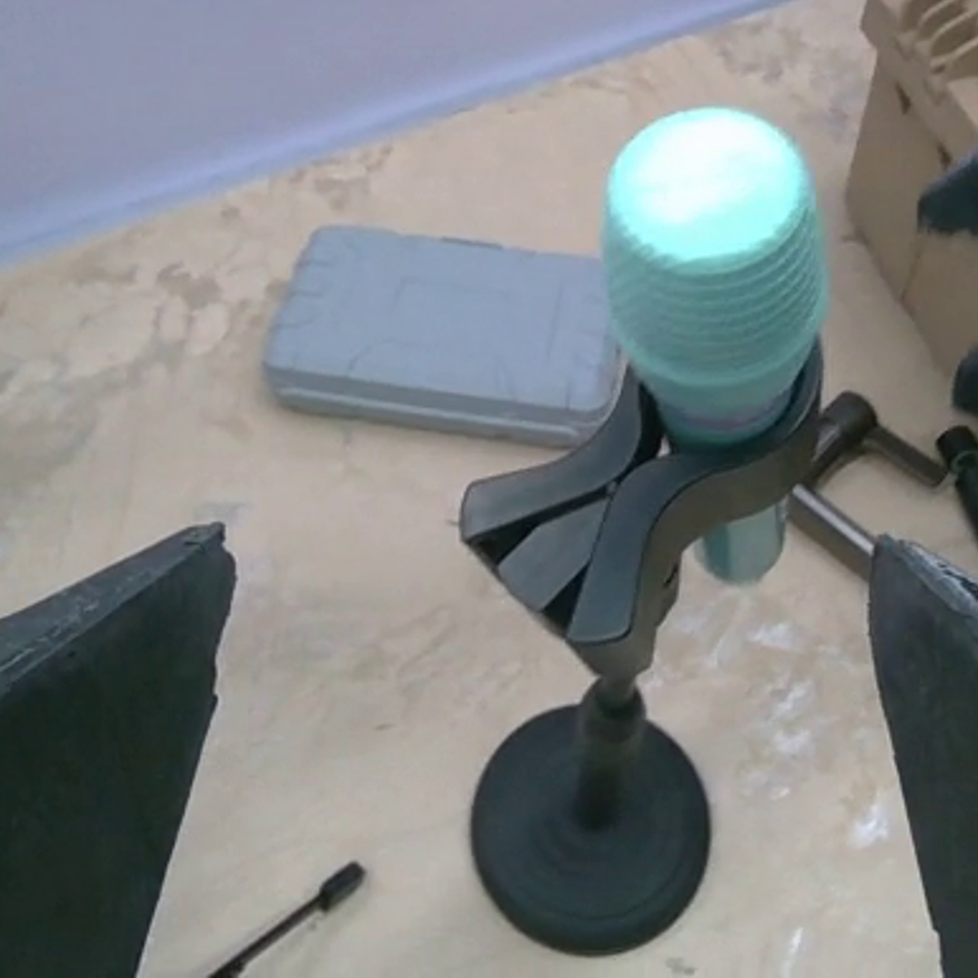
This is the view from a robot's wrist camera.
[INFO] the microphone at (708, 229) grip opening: 0.041 meters
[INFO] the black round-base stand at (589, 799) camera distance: 0.466 meters
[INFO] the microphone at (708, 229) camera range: 0.186 meters
